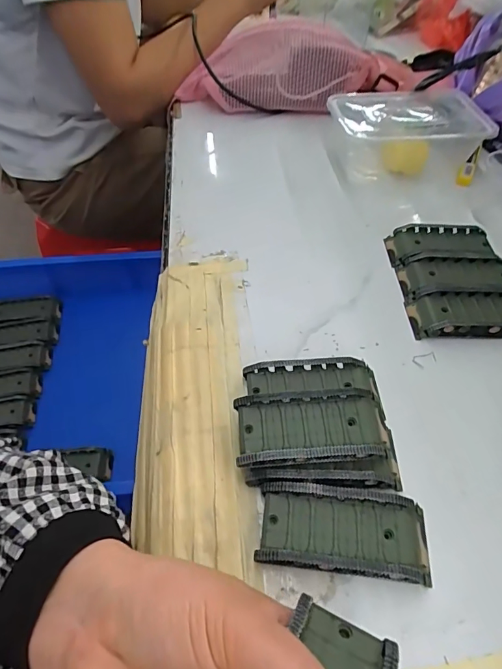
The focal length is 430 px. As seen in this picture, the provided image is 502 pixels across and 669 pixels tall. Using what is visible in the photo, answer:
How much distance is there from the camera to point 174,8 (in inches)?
37.28

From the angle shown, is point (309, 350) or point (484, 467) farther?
point (309, 350)

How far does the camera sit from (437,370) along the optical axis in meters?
0.334

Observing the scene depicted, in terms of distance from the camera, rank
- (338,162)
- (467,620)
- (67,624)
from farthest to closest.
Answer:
(338,162) → (467,620) → (67,624)

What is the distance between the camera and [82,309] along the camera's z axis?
68.0 centimetres

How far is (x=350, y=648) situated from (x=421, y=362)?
0.710 ft

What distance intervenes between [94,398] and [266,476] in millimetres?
398

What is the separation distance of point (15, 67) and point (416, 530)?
2.614ft

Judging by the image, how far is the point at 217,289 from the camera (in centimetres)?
38.5

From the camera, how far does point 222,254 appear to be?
0.420 metres

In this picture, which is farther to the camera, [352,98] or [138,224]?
[138,224]

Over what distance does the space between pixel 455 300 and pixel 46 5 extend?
0.621 meters

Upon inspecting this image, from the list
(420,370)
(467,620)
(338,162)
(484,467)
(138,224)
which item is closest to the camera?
(467,620)

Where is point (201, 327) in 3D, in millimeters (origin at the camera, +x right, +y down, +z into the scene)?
(-40, -6, 353)

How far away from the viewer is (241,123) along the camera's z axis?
59.5 cm

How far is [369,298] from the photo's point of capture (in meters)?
0.383

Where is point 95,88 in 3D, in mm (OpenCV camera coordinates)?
(-244, -388, 673)

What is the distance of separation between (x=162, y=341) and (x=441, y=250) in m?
0.270

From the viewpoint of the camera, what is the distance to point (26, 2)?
0.568 m

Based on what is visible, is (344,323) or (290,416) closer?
(290,416)

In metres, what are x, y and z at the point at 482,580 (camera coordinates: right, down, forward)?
(0.131, 0.140, 0.244)

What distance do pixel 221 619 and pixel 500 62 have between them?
0.656 metres

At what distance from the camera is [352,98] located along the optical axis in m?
0.509
